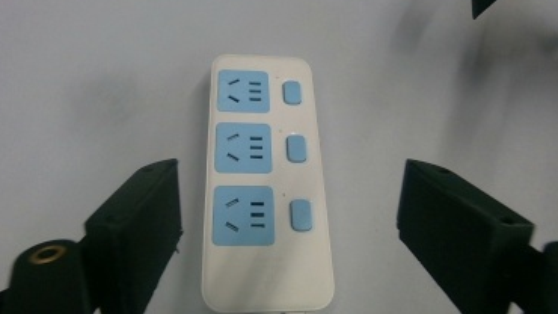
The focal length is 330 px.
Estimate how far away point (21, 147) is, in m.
0.22
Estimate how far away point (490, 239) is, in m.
0.07
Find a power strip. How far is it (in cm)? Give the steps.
Pixel: (269, 183)
Edge pixels: (205, 189), (324, 194)
Size in the image = sqrt((324 - 205)^2 + (194 - 189)^2) = 119 px
Actual size: about 6.9 cm
Depth = focal length * actual size / size in the image = 330 * 6.9 / 119 = 19.1 cm
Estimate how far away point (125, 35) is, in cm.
26.6
